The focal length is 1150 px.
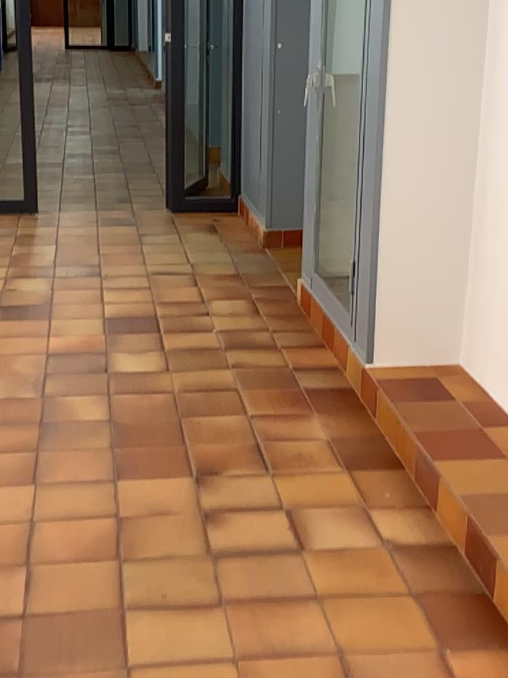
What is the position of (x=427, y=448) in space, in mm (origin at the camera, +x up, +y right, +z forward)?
(-356, 567, 3781)

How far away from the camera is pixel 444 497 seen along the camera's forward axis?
3.43 m

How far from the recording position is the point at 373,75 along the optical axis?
14.1 feet

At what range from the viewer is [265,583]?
10.0 ft

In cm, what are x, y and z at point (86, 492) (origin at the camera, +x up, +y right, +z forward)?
(-47, -51, 355)

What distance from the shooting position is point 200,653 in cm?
273

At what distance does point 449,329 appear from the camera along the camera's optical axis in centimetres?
445

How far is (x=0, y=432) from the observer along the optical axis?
3957 mm

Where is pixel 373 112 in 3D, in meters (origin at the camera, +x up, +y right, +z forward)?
(0.85, 0.45, 4.30)

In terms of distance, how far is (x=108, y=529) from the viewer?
3311 millimetres

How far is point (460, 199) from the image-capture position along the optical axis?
4298 millimetres

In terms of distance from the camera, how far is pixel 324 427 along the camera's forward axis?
4085 mm
